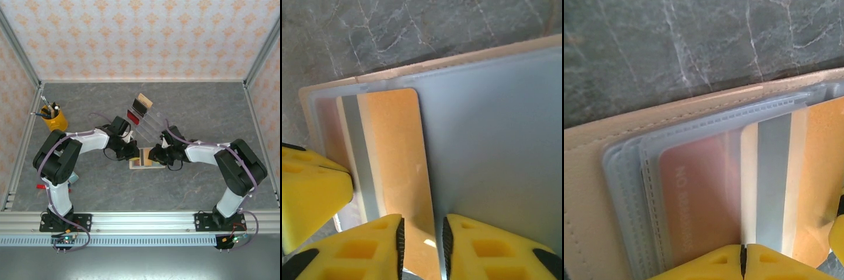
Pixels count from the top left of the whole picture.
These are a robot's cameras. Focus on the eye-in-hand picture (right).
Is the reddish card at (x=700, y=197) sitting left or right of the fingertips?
left
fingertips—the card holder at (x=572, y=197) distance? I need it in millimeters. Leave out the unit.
57
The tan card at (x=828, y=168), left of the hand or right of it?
right
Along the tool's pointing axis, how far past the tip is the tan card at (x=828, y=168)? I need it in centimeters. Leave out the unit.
2.7
